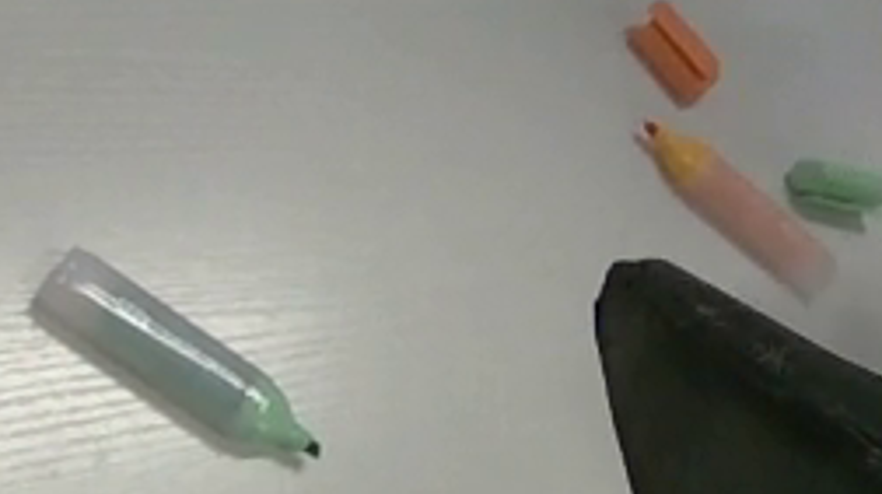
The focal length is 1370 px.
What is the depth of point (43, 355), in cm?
42.1
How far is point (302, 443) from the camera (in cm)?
43.6
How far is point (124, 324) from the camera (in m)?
0.427
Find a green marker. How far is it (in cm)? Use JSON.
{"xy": [99, 310], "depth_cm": 42.7}
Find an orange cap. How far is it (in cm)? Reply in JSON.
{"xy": [666, 43], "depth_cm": 60.2}
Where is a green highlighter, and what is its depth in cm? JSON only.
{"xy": [838, 194], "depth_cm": 60.1}
